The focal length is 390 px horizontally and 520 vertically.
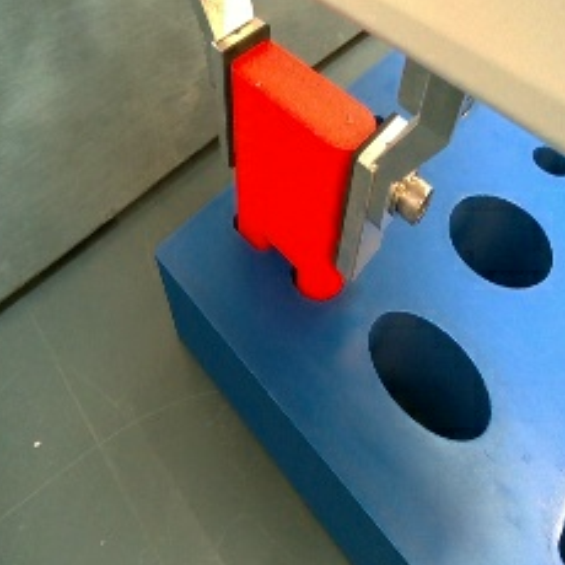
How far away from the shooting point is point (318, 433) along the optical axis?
0.429ft

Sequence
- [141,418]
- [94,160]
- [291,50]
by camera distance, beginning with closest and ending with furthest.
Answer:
[141,418], [94,160], [291,50]

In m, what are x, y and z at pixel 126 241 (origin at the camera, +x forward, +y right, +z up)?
(0.241, -0.099, 0.019)

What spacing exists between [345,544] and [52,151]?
22.4cm

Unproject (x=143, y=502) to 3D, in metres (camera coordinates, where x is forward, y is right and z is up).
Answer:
(0.167, -0.061, -0.072)

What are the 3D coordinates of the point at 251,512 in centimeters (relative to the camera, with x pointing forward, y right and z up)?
(16.6, -1.3, -7.4)

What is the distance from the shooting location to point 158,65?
0.847ft

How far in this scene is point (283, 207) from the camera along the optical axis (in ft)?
0.462

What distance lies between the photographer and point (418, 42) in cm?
7.0

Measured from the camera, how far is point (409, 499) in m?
0.120

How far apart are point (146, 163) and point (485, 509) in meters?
0.234

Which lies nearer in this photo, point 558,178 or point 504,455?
point 504,455

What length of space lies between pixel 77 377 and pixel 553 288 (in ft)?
0.729

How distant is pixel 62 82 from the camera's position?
22.6 cm

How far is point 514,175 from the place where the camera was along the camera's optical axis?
19.0 cm

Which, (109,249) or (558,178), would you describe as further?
(109,249)

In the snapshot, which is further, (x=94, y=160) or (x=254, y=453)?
(x=94, y=160)

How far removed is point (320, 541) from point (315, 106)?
0.128 metres

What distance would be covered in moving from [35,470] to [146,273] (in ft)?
0.309

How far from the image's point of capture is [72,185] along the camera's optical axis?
0.231 metres

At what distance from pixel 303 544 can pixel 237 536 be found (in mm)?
28

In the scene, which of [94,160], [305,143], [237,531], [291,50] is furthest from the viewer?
[291,50]

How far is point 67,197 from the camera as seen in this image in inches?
9.04
